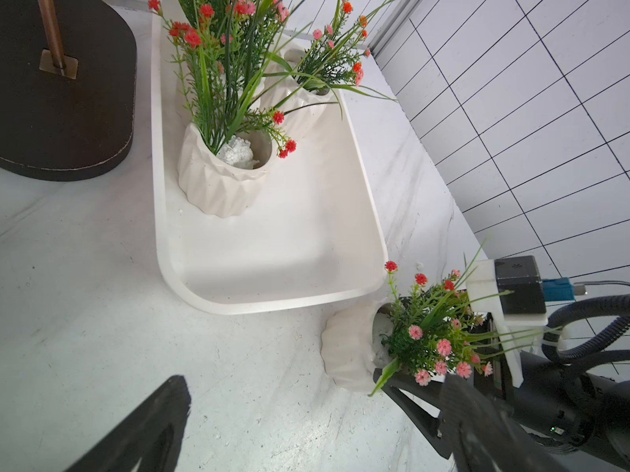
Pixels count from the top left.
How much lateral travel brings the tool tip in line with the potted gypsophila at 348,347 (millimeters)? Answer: right 43
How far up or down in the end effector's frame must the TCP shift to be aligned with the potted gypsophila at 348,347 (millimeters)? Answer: down 134
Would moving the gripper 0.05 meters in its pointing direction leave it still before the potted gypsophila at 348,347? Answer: Yes.
